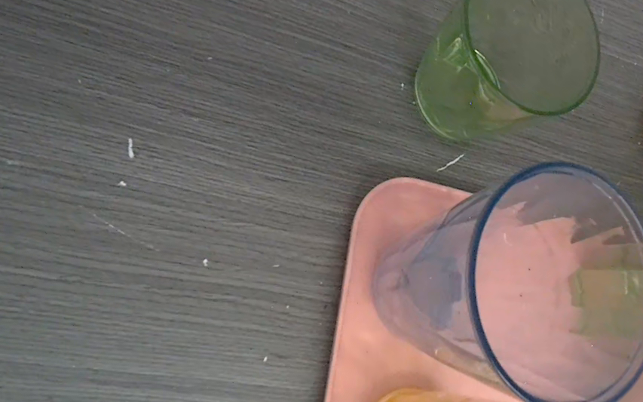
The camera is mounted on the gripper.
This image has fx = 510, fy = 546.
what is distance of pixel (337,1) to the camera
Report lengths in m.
It's 0.323m away.
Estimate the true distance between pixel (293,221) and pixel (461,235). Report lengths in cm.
Best guess: 14.0cm.
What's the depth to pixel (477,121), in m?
It's 0.273m away.
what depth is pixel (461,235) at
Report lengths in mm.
Approximately 171mm.
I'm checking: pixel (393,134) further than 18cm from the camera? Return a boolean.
True
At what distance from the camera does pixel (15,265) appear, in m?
0.265m.
